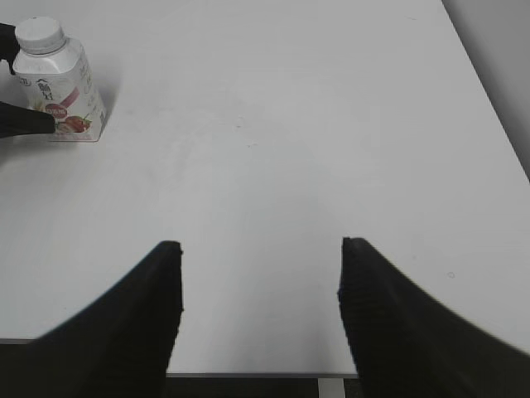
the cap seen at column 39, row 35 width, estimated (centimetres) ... 3.7
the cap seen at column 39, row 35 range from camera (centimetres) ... 35.4
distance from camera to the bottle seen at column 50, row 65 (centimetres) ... 36.7
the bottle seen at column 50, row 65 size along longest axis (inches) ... 5.1
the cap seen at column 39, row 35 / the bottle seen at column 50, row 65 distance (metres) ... 0.026
